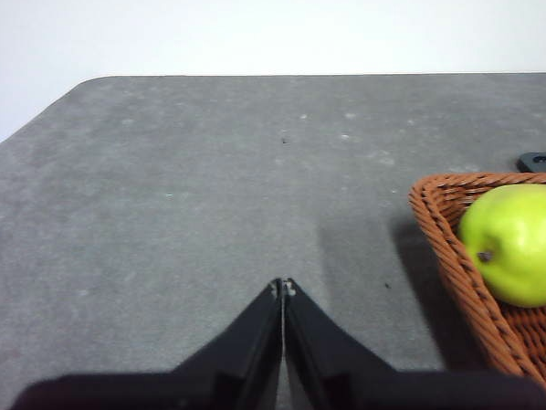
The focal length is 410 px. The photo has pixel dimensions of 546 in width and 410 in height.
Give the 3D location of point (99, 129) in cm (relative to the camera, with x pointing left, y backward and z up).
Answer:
(22.3, -54.5, 9.8)

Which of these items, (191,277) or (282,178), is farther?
(282,178)

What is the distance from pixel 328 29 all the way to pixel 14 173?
20.16 inches

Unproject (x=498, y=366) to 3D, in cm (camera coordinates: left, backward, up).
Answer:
(-9.6, -17.5, -6.9)

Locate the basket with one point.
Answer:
(458,254)

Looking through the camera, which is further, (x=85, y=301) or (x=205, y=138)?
(x=205, y=138)

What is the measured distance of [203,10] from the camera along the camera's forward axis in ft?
2.22

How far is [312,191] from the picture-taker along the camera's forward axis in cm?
41.1

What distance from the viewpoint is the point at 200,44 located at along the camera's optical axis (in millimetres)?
706

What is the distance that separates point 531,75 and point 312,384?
2.706 ft

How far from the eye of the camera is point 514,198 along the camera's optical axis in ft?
0.79

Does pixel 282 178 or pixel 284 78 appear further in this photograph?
pixel 284 78

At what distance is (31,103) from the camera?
0.76 m

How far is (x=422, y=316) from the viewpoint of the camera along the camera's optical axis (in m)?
0.27

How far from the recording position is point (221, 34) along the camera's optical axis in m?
0.70

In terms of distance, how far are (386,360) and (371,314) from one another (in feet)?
0.12

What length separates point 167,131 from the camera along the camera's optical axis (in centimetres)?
53.9

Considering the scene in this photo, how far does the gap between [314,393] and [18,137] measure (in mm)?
563
